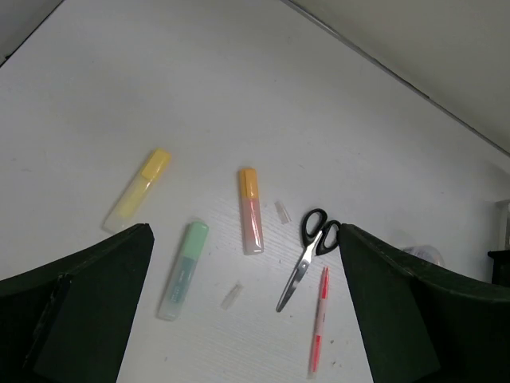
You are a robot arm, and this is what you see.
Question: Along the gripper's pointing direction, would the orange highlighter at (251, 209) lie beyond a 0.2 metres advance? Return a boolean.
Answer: false

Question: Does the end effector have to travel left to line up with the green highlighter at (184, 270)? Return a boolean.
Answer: true

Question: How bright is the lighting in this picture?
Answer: Rather dim

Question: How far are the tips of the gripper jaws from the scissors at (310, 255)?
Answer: about 0.310 metres

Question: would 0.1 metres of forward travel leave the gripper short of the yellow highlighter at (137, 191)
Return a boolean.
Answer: true

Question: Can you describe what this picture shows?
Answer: A dark two-fingered gripper is over a pale surface holding scissors, a red and white pen-like item, two small clear pieces and three marker-like items in yellow, green and orange-pink.

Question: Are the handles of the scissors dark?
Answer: Yes, they are black

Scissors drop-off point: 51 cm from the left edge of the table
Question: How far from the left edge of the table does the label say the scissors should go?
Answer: The label says 51 cm from the left edge.

